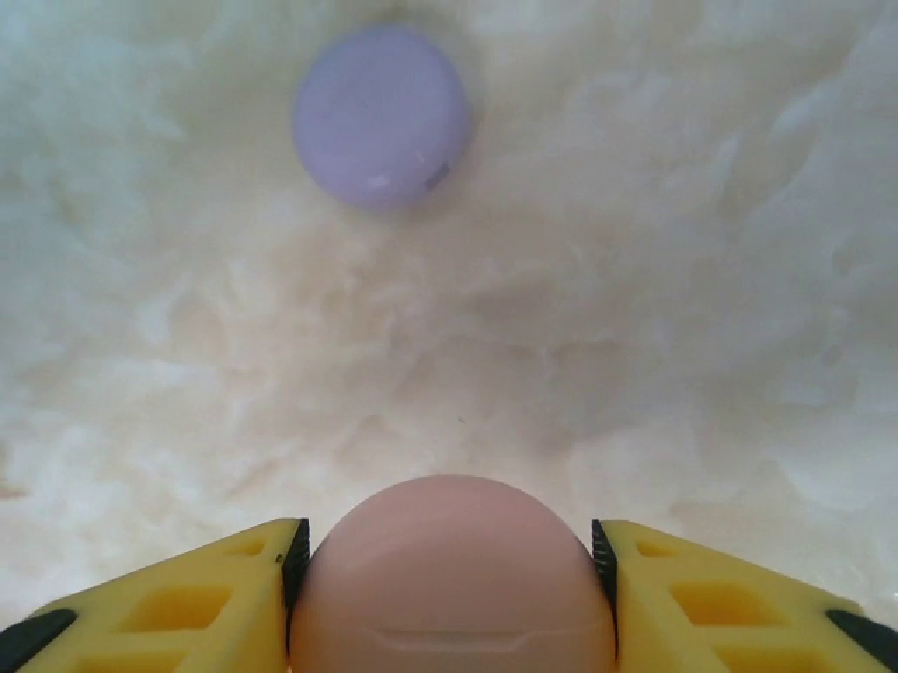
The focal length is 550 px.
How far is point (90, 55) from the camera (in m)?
0.193
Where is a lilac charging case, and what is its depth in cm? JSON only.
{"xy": [382, 115], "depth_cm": 14.3}
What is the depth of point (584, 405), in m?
0.147
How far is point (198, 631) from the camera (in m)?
0.060
